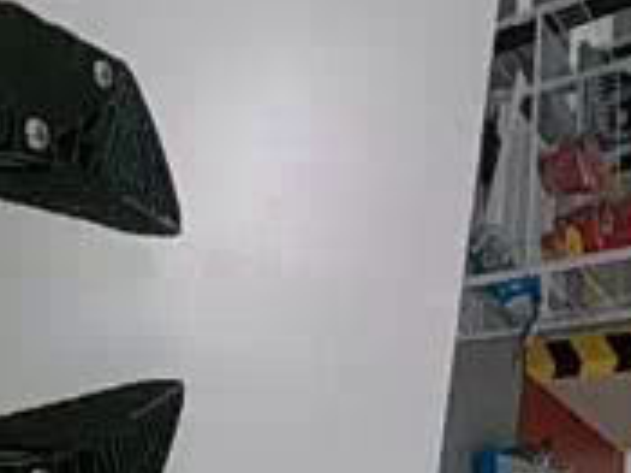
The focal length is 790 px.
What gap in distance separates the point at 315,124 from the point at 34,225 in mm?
160

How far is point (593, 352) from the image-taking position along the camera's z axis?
2.106 m

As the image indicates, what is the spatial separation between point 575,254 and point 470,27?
3.594ft

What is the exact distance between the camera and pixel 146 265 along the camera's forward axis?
30.5cm

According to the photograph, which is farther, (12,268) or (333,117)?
(333,117)

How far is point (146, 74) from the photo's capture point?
0.325m

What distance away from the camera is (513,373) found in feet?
7.076

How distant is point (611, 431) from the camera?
2500mm

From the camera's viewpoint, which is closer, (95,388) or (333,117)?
(95,388)

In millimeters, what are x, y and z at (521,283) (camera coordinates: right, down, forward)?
(418, 94, 1547)

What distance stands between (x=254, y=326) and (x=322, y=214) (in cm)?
7.4

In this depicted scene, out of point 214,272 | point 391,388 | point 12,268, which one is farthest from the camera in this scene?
point 391,388

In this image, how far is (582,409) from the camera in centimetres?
242.2

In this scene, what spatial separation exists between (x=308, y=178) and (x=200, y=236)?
0.075m

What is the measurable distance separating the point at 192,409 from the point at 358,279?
0.396 ft

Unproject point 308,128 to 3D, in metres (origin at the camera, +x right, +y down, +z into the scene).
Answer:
(-0.002, -0.052, 0.392)

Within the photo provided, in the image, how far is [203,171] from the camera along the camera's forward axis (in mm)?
336

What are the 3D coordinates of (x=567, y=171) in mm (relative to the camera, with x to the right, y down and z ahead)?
(526, -137, 1586)

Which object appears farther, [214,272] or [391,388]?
[391,388]

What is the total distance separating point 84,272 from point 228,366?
0.226ft

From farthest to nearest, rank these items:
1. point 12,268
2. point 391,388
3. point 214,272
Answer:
point 391,388 → point 214,272 → point 12,268

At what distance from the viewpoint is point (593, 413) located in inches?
95.26

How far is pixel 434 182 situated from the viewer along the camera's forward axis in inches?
18.30
